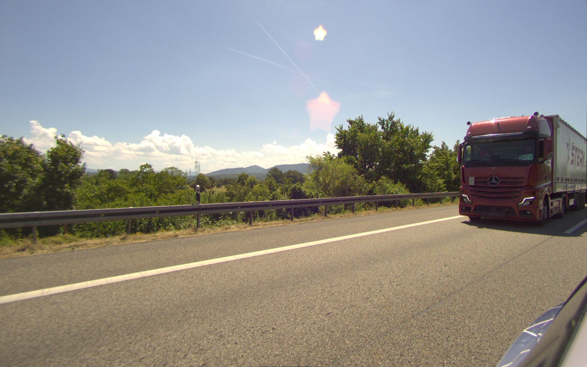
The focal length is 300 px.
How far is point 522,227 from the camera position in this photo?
32.8ft

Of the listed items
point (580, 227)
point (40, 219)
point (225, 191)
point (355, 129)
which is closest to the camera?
point (40, 219)

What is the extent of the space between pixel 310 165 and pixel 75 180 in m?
13.0

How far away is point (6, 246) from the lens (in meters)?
7.81

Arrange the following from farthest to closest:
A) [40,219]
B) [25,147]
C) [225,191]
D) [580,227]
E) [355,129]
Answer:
1. [355,129]
2. [225,191]
3. [25,147]
4. [580,227]
5. [40,219]

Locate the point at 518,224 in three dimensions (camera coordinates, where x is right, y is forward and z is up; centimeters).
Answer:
(813, 1077, -151)

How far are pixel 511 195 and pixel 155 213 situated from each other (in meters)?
11.7

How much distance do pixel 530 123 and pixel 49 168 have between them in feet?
54.0

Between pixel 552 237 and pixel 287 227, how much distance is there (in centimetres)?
727

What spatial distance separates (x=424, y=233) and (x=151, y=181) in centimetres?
1133

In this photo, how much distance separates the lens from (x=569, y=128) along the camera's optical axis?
12635 millimetres

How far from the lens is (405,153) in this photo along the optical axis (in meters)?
28.3

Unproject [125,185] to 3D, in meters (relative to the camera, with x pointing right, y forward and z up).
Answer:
(-6.86, 12.69, -0.23)

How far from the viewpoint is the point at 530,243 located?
7.32 meters

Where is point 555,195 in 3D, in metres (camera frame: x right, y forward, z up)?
(11.43, 13.02, -0.63)

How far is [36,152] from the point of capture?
11379mm

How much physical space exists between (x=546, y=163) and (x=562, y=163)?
7.49 feet

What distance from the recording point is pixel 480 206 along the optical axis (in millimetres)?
11344

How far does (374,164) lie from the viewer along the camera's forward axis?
26627 mm

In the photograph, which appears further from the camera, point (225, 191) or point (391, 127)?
point (391, 127)

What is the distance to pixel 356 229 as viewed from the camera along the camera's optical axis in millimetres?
9421

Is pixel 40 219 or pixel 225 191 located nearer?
pixel 40 219

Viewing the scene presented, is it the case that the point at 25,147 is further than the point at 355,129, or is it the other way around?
the point at 355,129
